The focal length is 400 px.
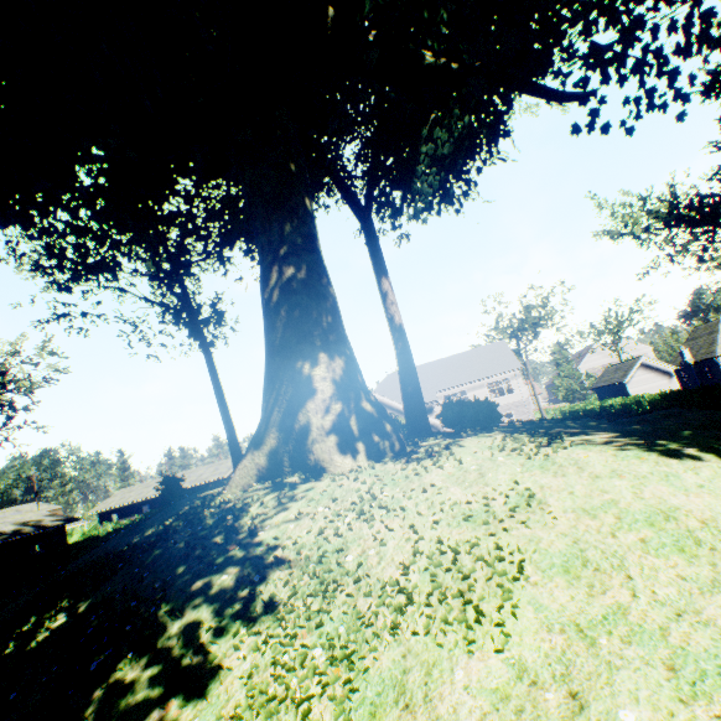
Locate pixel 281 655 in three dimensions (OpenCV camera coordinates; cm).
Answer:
(-80, 301, 394)

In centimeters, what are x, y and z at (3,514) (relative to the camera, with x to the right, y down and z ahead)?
(-2927, 1266, 3187)

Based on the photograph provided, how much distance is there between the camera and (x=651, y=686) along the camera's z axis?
2.70 meters

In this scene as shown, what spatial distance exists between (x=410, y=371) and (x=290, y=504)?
7.80 m

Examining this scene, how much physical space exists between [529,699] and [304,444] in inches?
263

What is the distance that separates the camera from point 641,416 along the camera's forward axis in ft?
30.9

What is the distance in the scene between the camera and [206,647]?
15.3ft

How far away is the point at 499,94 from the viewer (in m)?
14.8

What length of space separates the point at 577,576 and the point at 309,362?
6655mm

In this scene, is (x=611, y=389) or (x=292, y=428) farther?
(x=611, y=389)

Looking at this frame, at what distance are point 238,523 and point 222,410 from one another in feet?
53.6

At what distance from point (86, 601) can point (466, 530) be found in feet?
25.4

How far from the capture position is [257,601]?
5.09 meters

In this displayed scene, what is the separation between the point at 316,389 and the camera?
9125 mm

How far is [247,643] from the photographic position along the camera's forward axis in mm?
4466

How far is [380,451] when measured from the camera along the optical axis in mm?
9303

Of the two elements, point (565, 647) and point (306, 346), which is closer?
point (565, 647)

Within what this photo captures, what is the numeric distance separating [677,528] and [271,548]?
5.39 m

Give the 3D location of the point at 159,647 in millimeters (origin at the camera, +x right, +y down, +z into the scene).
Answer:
(-2615, 3725, 5014)

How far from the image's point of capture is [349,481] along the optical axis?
313 inches

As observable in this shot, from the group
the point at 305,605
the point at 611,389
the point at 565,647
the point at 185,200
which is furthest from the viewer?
the point at 611,389

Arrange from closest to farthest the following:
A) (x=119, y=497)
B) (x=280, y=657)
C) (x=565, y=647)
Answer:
(x=565, y=647) < (x=280, y=657) < (x=119, y=497)

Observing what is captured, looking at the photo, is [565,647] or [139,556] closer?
[565,647]
